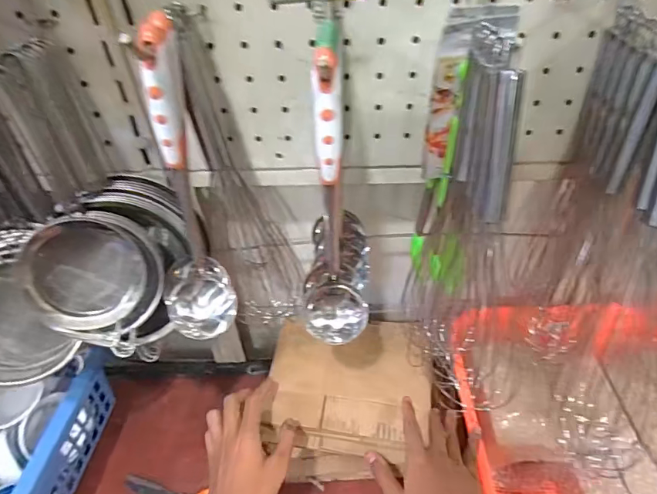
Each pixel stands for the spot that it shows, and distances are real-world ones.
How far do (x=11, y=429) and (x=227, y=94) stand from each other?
497mm

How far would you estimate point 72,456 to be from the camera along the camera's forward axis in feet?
1.905

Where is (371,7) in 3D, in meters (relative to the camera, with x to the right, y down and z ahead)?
(0.036, -0.199, 0.363)

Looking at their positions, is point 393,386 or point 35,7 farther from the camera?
point 393,386

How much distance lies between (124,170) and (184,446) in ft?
1.400

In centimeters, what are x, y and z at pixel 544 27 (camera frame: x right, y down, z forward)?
(18.3, -18.6, 37.2)

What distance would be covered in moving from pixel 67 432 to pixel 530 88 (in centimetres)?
67.1

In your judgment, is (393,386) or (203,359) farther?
(203,359)

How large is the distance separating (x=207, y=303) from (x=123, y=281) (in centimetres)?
7.7

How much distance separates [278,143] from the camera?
44.6cm

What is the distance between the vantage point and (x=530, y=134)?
0.436 metres

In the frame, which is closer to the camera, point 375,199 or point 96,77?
point 96,77

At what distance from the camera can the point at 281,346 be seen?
1.935 feet

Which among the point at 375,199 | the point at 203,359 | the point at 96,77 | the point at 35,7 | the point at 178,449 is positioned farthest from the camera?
the point at 203,359

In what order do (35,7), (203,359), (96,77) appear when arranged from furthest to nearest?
(203,359) > (96,77) > (35,7)

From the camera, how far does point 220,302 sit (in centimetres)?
41.0

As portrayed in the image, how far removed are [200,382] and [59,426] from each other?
0.214 meters

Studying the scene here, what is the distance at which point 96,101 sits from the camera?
42.0cm

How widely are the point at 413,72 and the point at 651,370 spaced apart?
502 mm

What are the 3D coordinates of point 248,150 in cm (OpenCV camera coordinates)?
(-8.3, -10.1, 45.5)

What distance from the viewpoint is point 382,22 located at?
371mm

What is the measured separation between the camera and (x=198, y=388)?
70.3 centimetres

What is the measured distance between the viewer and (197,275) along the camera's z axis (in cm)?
41.4
